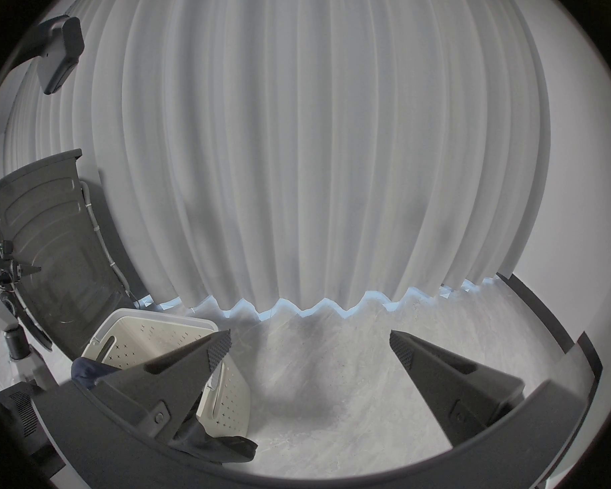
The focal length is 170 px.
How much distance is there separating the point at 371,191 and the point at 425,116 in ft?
1.043

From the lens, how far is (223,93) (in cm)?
35.2

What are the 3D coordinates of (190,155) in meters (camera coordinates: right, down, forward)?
(-0.360, -0.278, 0.449)

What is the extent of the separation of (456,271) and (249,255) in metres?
1.022

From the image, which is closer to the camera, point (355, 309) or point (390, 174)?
point (390, 174)

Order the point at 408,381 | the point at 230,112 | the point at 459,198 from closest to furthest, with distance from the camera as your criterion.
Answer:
the point at 230,112
the point at 408,381
the point at 459,198

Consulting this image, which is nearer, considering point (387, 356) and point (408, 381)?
point (408, 381)

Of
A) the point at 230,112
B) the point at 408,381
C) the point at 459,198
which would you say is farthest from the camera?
the point at 459,198

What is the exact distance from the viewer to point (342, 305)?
75.7 centimetres

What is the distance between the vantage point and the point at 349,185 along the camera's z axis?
541 millimetres

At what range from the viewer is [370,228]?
57.3cm

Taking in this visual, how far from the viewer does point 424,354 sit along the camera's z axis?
6.7cm

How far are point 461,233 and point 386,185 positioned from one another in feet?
1.429

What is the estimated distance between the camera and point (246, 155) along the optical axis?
0.456 metres

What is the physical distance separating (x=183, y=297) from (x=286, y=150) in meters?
0.809

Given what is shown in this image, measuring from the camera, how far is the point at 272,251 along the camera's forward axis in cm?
64.7

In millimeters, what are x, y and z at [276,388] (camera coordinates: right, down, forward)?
(-98, 485, 478)

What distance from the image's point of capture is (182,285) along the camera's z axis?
710mm

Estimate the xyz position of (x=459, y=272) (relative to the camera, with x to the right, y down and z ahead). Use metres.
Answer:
(0.825, 0.151, 0.737)

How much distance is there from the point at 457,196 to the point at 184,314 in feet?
4.465

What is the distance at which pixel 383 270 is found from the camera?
716 mm

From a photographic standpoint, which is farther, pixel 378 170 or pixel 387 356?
pixel 387 356

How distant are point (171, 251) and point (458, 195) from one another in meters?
1.211
